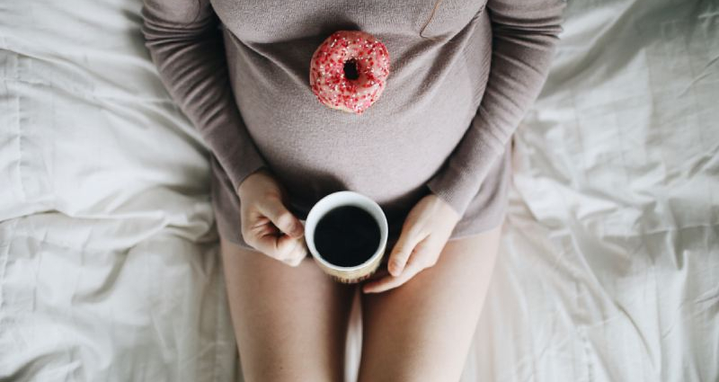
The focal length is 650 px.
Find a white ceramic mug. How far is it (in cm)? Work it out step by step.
Pixel: (332, 205)
Edge pixels: (337, 191), (357, 281)
Apparent size = sqrt((357 - 337)^2 + (281 - 191)^2) = 92 px
Real size ≈ 9.4 cm
Distance = focal length * real size / apparent size = 650 * 9.4 / 92 = 66.4 cm
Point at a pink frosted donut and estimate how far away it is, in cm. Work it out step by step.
Pixel: (349, 71)
Edge pixels: (327, 105), (371, 35)
Apparent size = sqrt((371 - 327)^2 + (105 - 35)^2) = 83 px
Real size ≈ 7.9 cm
Distance = focal length * real size / apparent size = 650 * 7.9 / 83 = 61.9 cm
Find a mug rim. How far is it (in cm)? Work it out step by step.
Pixel: (363, 207)
Edge pixels: (305, 239), (386, 220)
Apparent size = sqrt((386 - 305)^2 + (239 - 220)^2) = 83 px
Real size ≈ 8.5 cm
Distance = focal length * real size / apparent size = 650 * 8.5 / 83 = 66.6 cm
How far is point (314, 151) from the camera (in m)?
0.69
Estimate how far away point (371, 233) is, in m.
0.69
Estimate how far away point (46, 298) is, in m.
0.75
